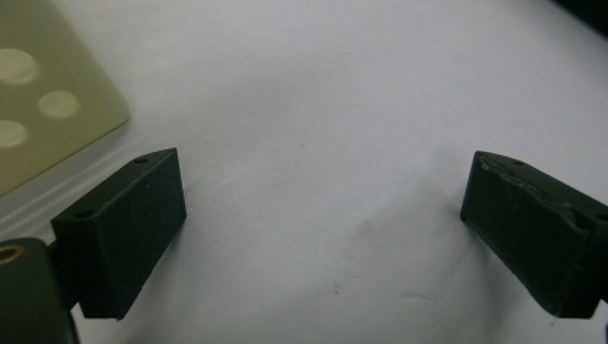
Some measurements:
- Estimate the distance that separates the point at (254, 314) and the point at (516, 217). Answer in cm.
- ~7.1 cm
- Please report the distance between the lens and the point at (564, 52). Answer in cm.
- ~13.4 cm
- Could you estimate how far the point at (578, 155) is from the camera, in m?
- ~0.112 m
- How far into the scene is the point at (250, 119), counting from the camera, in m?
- ~0.115 m
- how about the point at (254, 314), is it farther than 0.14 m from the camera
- No
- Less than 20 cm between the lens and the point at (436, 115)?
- Yes
